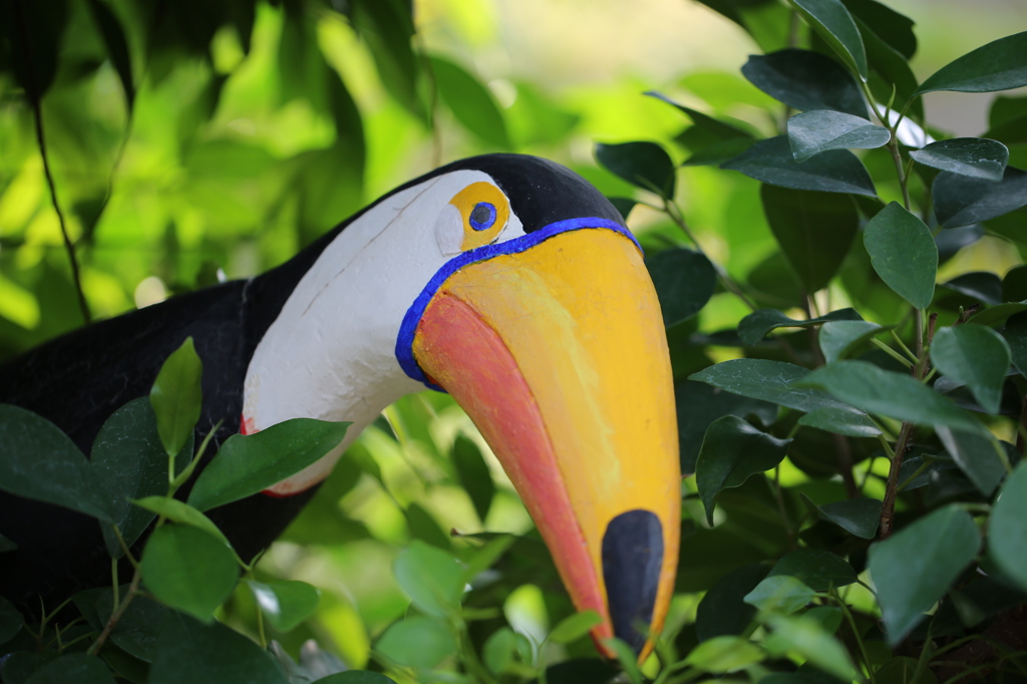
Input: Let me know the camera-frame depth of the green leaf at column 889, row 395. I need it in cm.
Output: Around 50.2 cm.
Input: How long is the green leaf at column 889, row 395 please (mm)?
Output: Somewhere around 80 mm.
